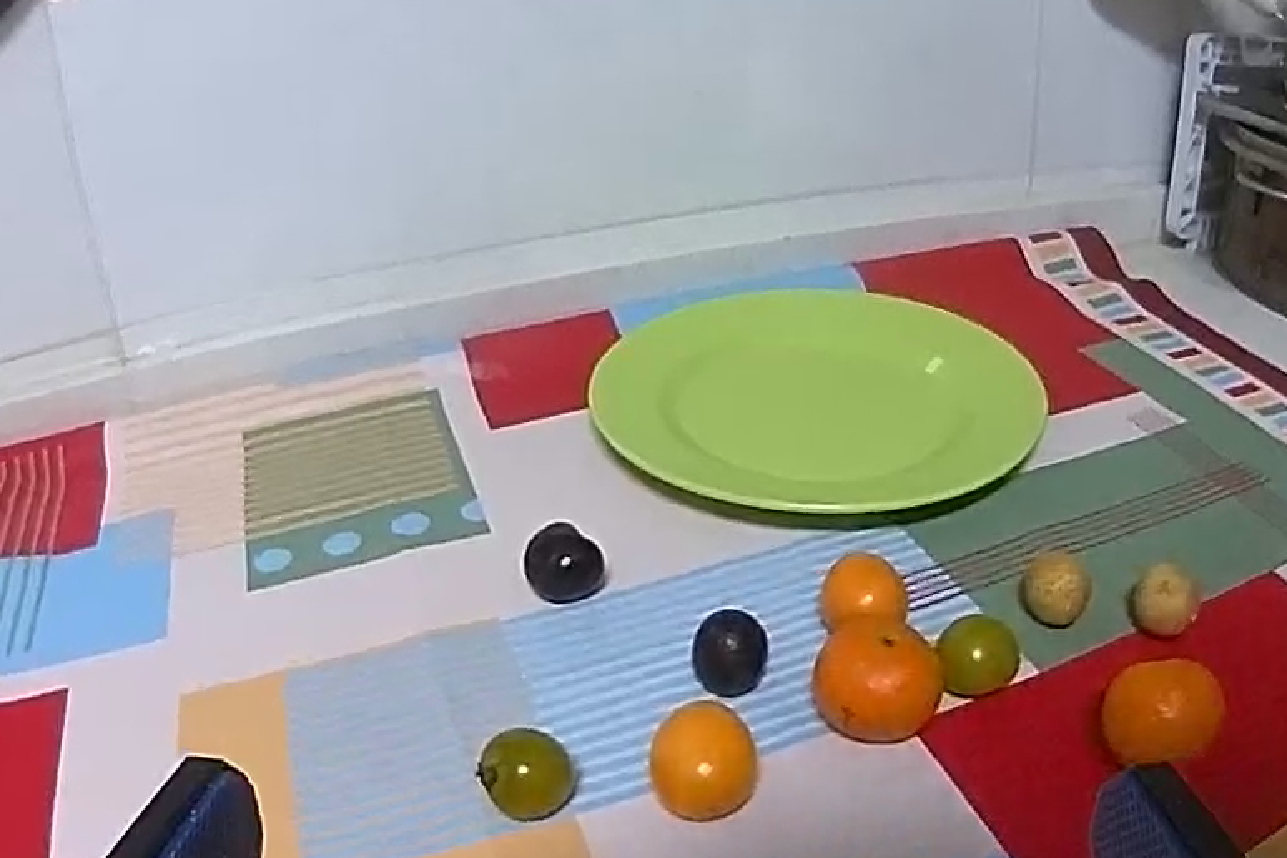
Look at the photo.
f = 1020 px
Q1. Width of the small orange at (875,667) greater than 0.02m? Return JSON.
A1. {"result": true}

Q2. In the actual world, the green plate at (792,396) is how far from the small orange at (875,667)? I need it in m. Return JSON.
A2. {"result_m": 0.219}

Q3. The green plate at (792,396) or the green fruit at (524,772): which one is farther away from the camera? Return JSON.
A3. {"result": "green plate"}

